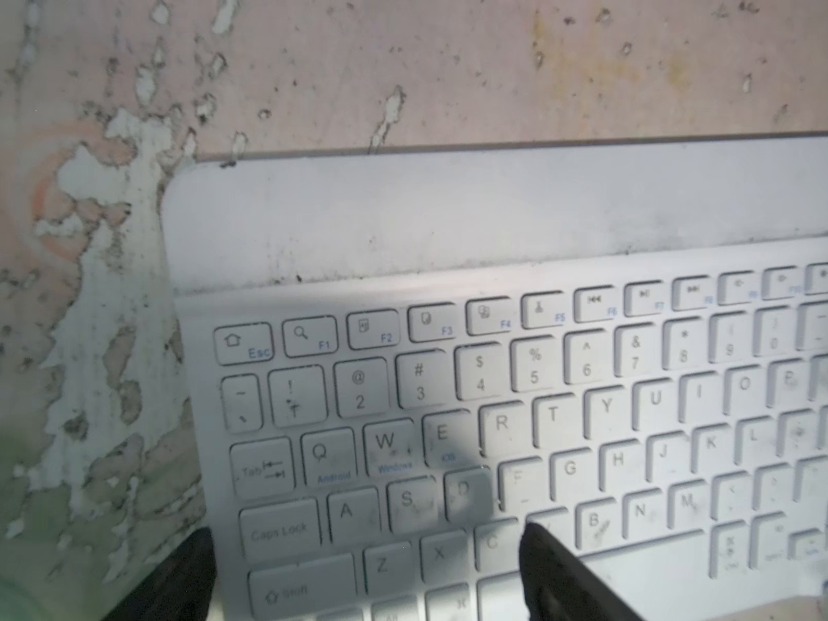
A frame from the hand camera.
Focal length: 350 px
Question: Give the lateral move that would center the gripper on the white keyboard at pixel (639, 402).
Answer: 3 inches right

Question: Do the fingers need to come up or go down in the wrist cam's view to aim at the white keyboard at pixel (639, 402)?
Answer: up

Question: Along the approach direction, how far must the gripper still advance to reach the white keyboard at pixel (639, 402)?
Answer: 1 inch

